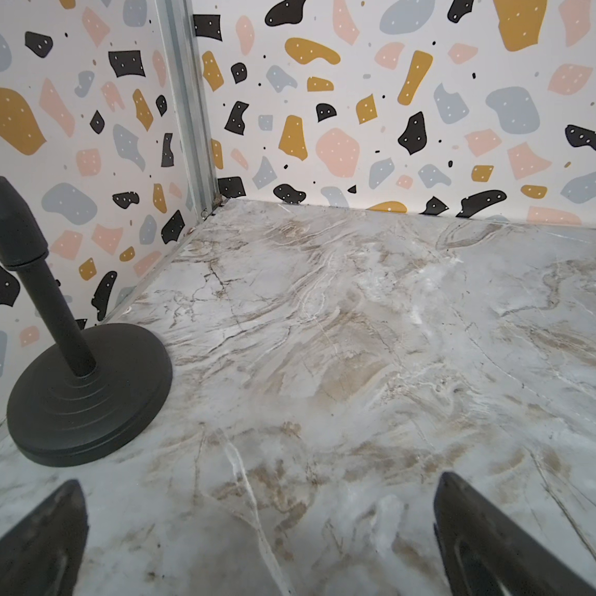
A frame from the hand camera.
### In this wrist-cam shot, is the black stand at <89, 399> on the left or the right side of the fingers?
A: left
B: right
A

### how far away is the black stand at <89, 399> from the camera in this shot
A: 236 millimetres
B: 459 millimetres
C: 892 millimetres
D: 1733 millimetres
A

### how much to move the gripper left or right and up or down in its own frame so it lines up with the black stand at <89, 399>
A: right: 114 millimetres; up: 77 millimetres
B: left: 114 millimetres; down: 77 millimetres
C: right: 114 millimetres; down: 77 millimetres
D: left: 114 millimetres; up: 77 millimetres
B

